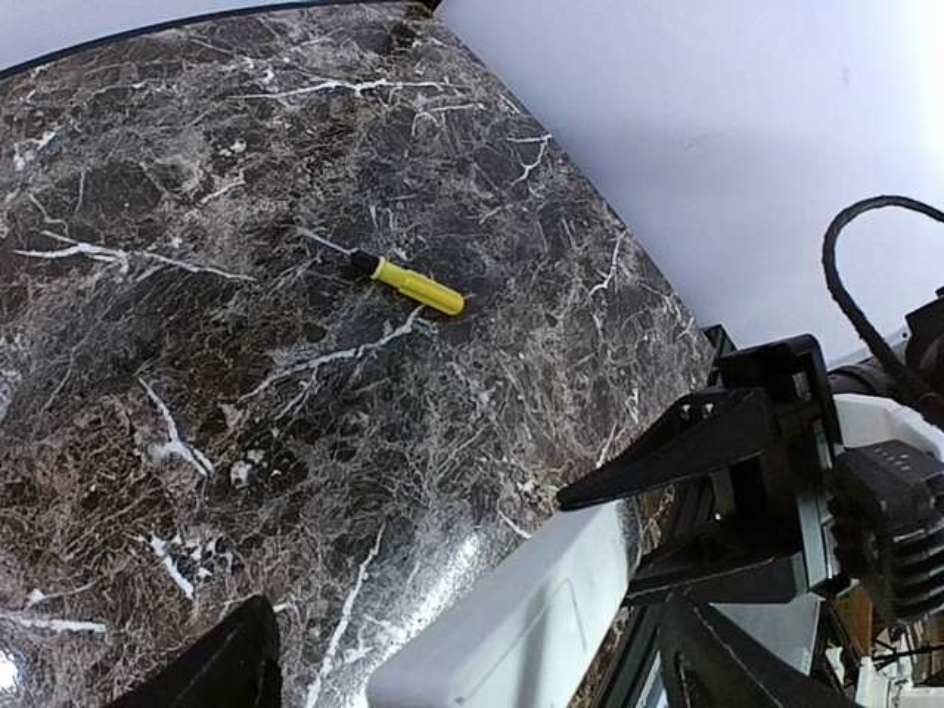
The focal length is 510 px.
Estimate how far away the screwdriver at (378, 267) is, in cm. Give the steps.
Real size ≈ 14.8 cm
Opposite edges: (295, 227), (463, 308)
Size in the image = sqrt((463 - 295)^2 + (308 - 227)^2) = 187 px
Distance from the camera = focal length * real size / size in the image = 510 * 14.8 / 187 = 40.4 cm
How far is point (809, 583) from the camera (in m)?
0.136
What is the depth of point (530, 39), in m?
0.670
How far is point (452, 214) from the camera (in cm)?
47.3
